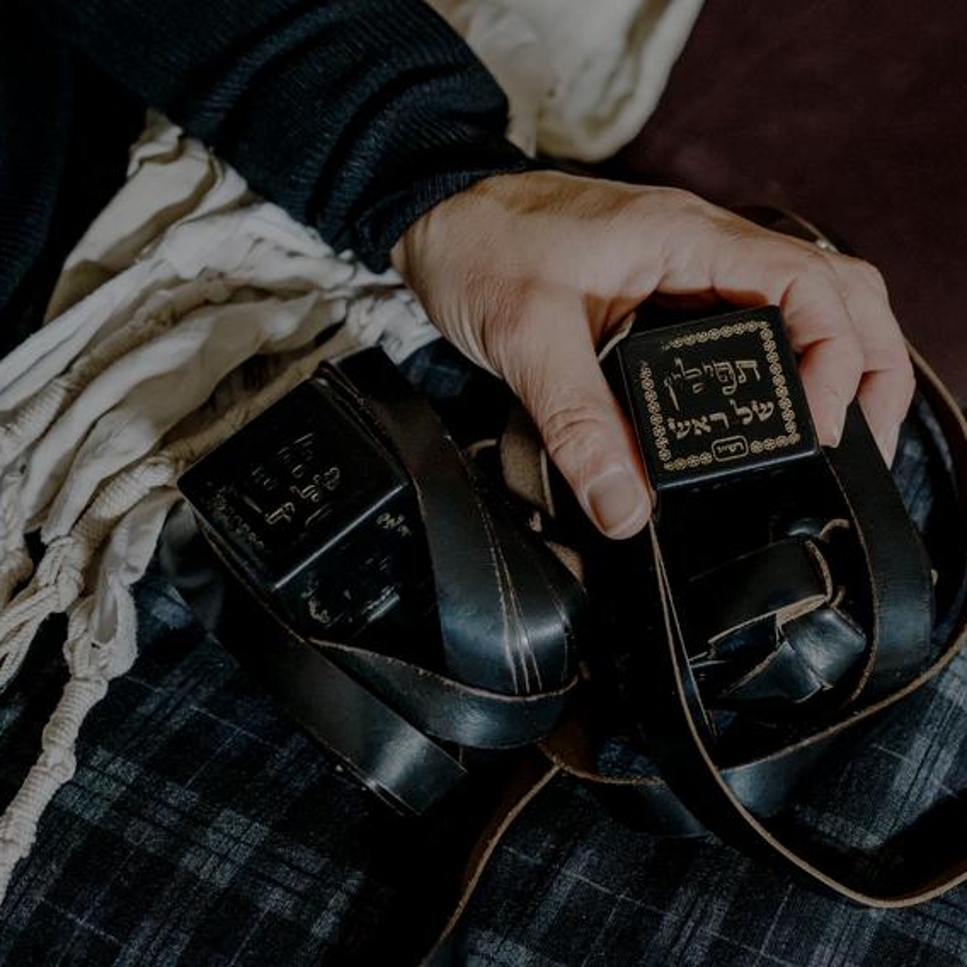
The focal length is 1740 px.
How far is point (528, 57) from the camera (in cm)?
57.8
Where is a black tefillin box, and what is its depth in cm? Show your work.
Location: (315, 514)
Opposite edges: (251, 423), (397, 644)
Apparent size = √((397 - 251)² + (644 - 423)²) = 265 px
Real size ≈ 6.8 cm
Distance from the camera = focal length × real size / apparent size = 1740 × 6.8 / 265 = 44.6 cm
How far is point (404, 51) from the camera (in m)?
0.53
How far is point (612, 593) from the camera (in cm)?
46.5
